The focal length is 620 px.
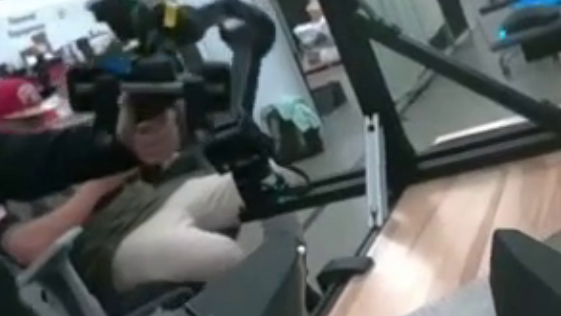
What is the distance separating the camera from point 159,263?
5.749ft

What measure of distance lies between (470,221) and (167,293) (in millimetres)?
1297

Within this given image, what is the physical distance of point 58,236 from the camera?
1745 millimetres

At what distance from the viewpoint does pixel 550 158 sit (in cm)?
71.2

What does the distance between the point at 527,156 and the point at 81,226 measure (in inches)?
55.51

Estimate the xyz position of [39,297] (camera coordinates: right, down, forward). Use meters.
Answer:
(-0.636, 0.371, 1.726)

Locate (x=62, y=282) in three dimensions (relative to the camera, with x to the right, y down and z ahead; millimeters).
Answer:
(-561, 322, 1681)

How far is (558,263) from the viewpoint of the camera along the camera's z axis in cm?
8.6

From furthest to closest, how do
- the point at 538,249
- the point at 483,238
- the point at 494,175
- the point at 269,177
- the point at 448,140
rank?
the point at 269,177 → the point at 448,140 → the point at 494,175 → the point at 483,238 → the point at 538,249

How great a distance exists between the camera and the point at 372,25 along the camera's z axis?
0.77 meters

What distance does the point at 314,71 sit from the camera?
4.31m

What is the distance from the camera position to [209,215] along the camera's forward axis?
1891mm

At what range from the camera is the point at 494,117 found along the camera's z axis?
91.8cm

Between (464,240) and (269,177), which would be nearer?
(464,240)

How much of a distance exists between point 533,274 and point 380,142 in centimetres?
72.1

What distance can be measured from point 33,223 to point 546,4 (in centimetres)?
142.2

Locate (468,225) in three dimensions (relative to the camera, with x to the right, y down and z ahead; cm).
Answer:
(19.8, 7.0, 64.1)

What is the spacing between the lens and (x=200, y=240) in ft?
5.68

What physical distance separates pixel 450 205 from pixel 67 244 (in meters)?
1.26

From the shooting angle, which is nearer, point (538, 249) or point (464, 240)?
point (538, 249)

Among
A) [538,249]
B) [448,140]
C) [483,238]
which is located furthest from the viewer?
[448,140]

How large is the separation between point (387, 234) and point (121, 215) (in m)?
1.41

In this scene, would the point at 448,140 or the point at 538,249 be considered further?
the point at 448,140
